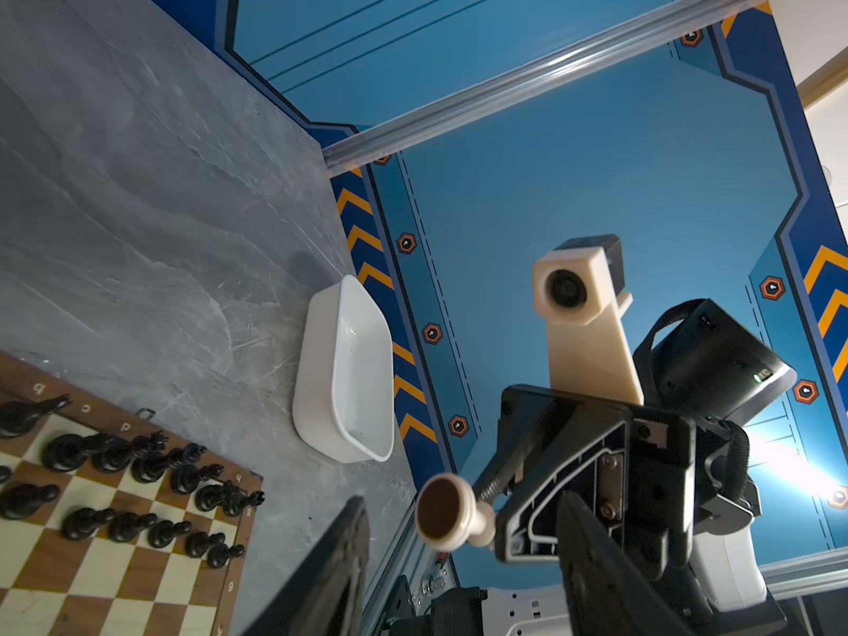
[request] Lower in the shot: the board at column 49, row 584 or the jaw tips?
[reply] The board at column 49, row 584 is lower in the shot.
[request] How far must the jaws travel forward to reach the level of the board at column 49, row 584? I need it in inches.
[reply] 1.9 in or so.
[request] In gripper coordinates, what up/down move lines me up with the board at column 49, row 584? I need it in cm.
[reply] The gripper should go 11.6 cm down.
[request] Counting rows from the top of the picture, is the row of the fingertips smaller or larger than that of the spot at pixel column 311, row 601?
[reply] The row number is smaller for the fingertips.
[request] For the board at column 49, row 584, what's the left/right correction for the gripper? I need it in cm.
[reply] Maybe 21.7 cm to the left.
